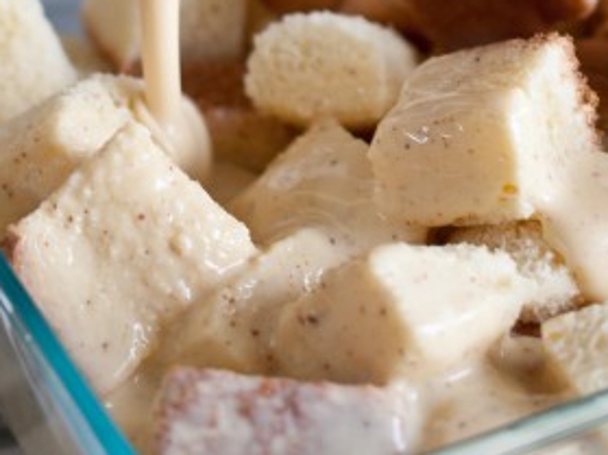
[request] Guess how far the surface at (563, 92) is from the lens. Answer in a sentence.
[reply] Along the camera's viewing axis, the surface at (563, 92) is 480 mm out.
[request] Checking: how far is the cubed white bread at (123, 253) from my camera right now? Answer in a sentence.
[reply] In camera coordinates, the cubed white bread at (123, 253) has a depth of 458 mm.
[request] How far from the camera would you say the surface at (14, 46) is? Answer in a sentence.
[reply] The z-distance from the camera to the surface at (14, 46) is 536 mm.
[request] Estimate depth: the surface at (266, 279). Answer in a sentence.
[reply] The depth at the surface at (266, 279) is 454 mm.
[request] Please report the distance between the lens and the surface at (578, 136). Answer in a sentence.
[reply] Measured from the camera, the surface at (578, 136) is 481 mm away.
